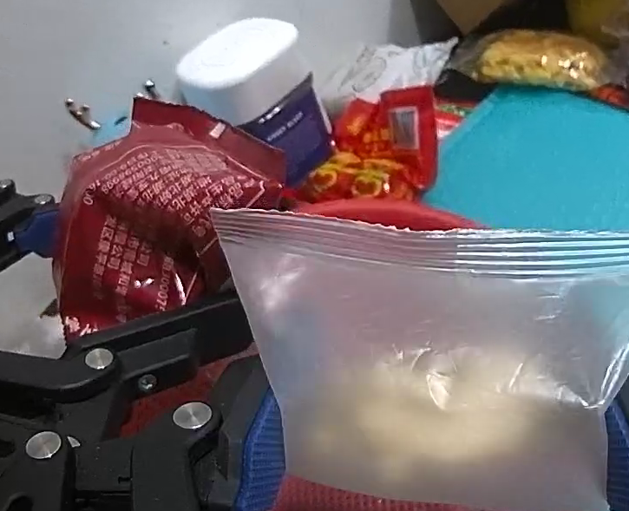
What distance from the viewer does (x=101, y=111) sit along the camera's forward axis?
11.39 inches

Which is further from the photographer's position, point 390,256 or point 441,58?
point 441,58

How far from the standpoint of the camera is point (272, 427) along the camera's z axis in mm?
90

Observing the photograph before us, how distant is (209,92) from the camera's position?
27.2 cm

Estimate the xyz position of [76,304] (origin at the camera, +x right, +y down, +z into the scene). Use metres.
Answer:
(-0.071, 0.016, 0.147)

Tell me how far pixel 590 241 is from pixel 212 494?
7.4cm

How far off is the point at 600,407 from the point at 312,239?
5.9 centimetres

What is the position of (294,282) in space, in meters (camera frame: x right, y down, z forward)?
(-0.004, 0.005, 0.101)

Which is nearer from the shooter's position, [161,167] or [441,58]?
[161,167]

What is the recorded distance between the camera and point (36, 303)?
0.314m

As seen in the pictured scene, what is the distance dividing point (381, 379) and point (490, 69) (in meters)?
0.288

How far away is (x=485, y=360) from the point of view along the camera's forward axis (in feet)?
0.276

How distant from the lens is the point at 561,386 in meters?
0.077

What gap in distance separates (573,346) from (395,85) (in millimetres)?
273

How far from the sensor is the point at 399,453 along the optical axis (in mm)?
87

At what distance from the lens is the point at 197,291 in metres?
0.143

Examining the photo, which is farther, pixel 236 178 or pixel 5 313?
pixel 5 313

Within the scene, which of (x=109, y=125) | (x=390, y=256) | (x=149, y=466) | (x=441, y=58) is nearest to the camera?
(x=149, y=466)

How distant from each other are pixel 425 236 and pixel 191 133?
9.3cm

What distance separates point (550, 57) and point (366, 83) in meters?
0.120

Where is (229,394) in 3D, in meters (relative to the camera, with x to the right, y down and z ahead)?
(-0.016, 0.024, 0.092)

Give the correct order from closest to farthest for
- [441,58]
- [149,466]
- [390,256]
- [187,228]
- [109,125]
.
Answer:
[149,466], [390,256], [187,228], [109,125], [441,58]

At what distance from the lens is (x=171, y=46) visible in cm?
30.0
